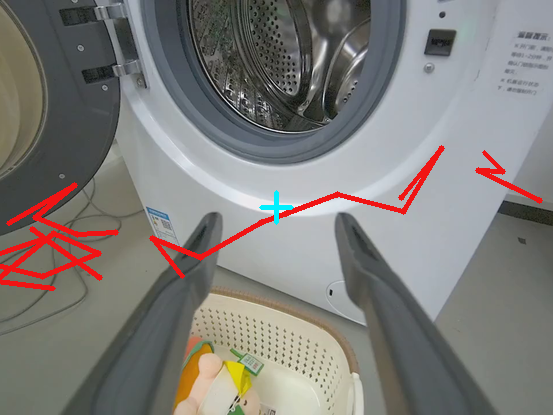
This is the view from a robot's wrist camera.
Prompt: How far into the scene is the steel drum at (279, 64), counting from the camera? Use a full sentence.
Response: Measured from the camera, the steel drum at (279, 64) is 0.693 m away.

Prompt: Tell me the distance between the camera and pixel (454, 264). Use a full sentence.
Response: Along the camera's viewing axis, pixel (454, 264) is 0.353 m out.

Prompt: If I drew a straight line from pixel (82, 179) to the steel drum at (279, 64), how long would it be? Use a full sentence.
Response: The Euclidean distance from pixel (82, 179) to the steel drum at (279, 64) measures 0.509 m.

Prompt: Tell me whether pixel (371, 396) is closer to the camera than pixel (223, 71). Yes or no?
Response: Yes.

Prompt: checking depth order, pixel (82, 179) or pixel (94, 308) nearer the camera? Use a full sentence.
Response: Of the two, pixel (82, 179) and pixel (94, 308), the one nearest the camera is pixel (82, 179).

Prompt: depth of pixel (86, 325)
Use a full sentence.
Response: The estimated depth of pixel (86, 325) from the camera is 0.563 m.

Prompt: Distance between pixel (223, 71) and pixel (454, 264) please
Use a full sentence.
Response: The direct distance between pixel (223, 71) and pixel (454, 264) works out to 0.579 m.

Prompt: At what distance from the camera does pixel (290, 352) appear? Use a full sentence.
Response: The camera depth at pixel (290, 352) is 0.455 m.

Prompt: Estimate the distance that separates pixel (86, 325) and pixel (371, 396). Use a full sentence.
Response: As the crow flies, pixel (86, 325) to pixel (371, 396) is 0.555 m.

